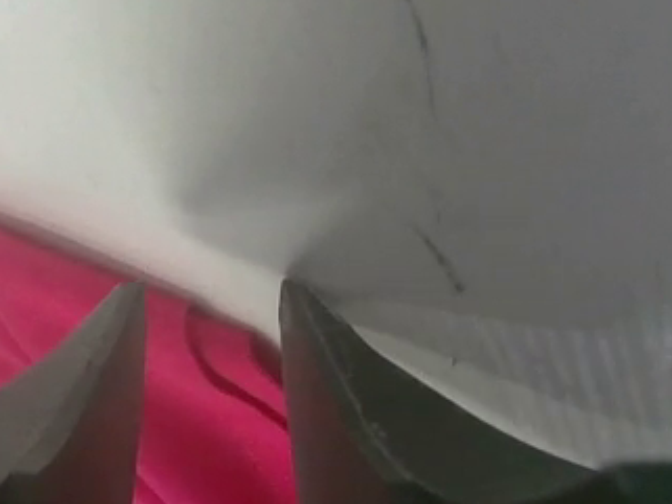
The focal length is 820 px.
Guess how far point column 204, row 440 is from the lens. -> Around 200 mm.
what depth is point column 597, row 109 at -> Around 83 mm.
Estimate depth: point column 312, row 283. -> Around 142 mm.
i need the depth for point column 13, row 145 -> Around 177 mm.
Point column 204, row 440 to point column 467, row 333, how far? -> Around 97 mm.
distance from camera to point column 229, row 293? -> Around 164 mm.
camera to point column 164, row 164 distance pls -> Around 143 mm.
